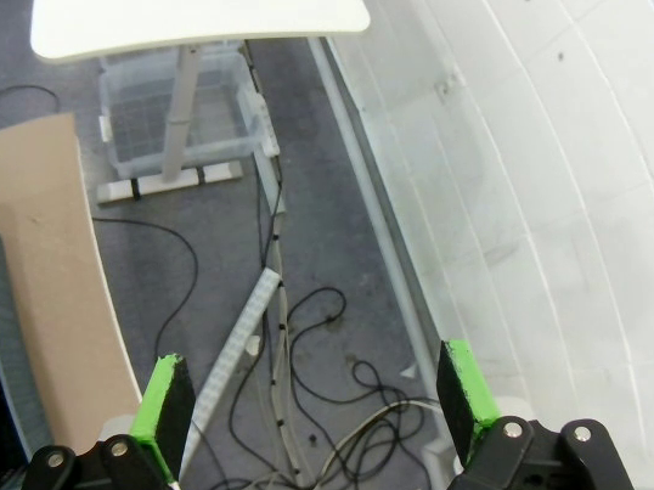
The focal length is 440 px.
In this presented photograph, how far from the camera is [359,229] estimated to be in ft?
5.345

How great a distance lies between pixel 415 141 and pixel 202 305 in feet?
2.905

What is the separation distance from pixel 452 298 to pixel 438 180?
40.3cm

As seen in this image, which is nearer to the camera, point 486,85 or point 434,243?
point 486,85

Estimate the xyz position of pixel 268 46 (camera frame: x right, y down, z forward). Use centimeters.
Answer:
(-24.9, -82.7, 170.5)

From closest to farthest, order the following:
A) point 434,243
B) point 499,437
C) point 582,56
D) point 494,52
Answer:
point 499,437
point 582,56
point 494,52
point 434,243

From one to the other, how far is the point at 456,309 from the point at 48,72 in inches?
68.06

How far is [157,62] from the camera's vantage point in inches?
54.31

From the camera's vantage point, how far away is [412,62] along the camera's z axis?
1.348 meters

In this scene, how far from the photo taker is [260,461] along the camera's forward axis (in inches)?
50.85

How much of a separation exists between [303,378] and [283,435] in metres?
0.203

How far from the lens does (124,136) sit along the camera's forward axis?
1387 mm

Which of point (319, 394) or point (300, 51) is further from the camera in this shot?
point (300, 51)

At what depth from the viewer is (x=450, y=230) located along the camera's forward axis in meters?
1.393

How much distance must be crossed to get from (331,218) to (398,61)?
0.611 meters

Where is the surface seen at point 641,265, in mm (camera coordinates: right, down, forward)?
(708, 47, 817)

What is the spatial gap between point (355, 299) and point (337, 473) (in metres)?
0.618

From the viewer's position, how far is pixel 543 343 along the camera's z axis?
113.3 cm

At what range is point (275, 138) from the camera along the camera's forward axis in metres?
1.553

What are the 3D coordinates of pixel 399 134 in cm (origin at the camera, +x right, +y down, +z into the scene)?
(25.4, -39.0, 150.6)

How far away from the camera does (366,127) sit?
5.480 ft

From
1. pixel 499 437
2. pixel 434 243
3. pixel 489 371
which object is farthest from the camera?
pixel 434 243

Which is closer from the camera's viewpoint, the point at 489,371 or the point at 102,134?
the point at 102,134
